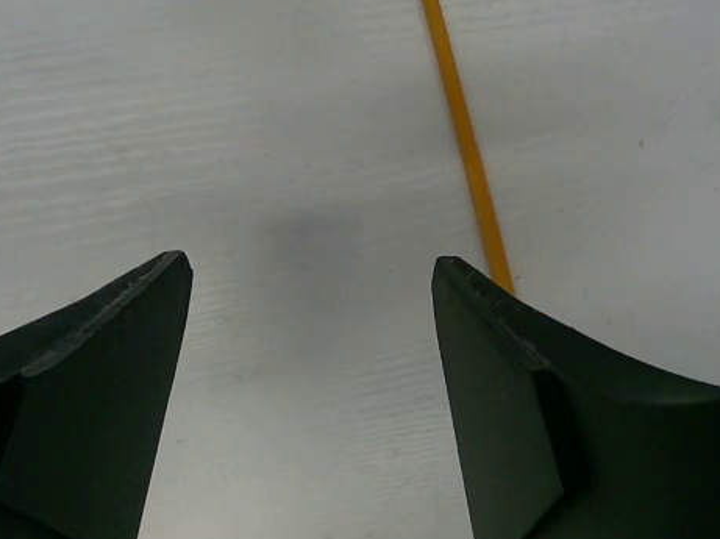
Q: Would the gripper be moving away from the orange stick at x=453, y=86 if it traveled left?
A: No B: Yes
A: B
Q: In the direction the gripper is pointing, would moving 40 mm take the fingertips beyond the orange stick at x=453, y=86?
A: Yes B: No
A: B
